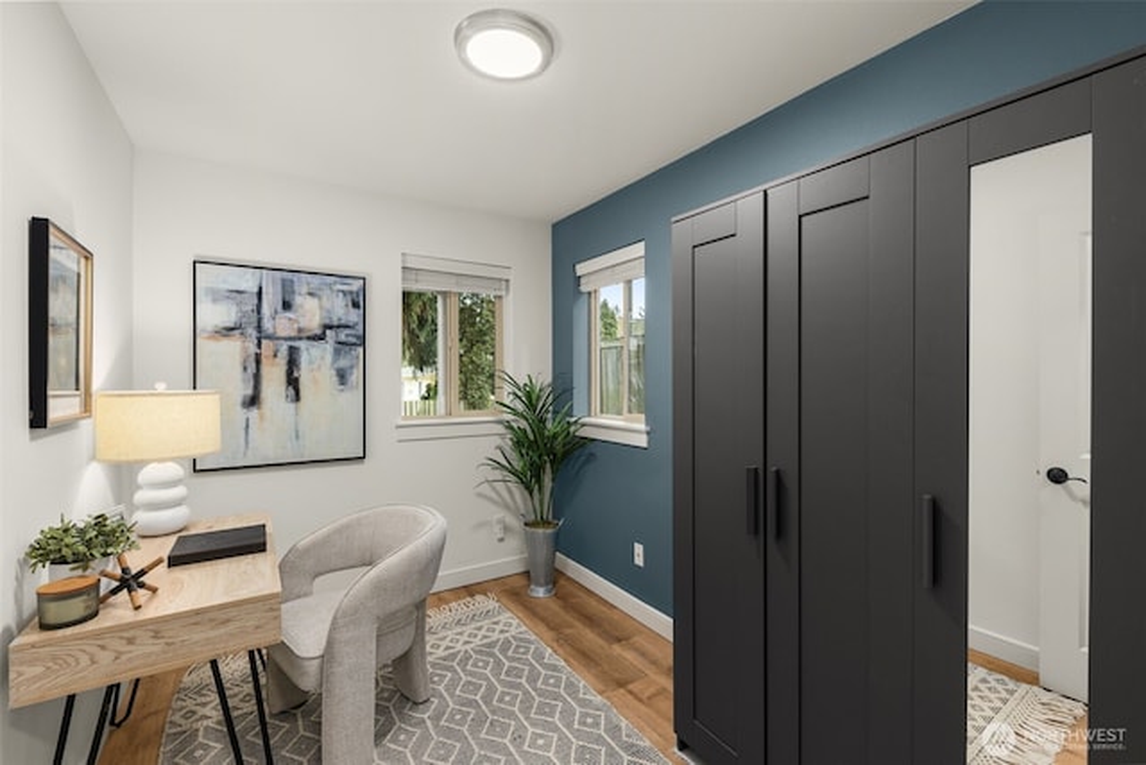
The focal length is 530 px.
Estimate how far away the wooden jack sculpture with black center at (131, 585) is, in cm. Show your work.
Endpoints: (100, 603), (164, 557)
Physical size ~ 21.6 cm
Apparent size = sqrt((164 - 100)**2 + (603 - 557)**2) = 79 px
Depth = focal length * physical size / apparent size = 530 * 21.6 / 79 = 144.9 cm
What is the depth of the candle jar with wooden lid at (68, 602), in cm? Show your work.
Endpoints: (36, 602), (100, 602)
Physical size ~ 15.8 cm
Apparent size = 100 - 36 = 64 px
Depth = focal length * physical size / apparent size = 530 * 15.8 / 64 = 130.8 cm
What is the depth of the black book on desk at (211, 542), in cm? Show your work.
Endpoints: (168, 554), (267, 538)
Physical size ~ 35.9 cm
Apparent size = sqrt((267 - 168)**2 + (554 - 538)**2) = 100 px
Depth = focal length * physical size / apparent size = 530 * 35.9 / 100 = 190.3 cm
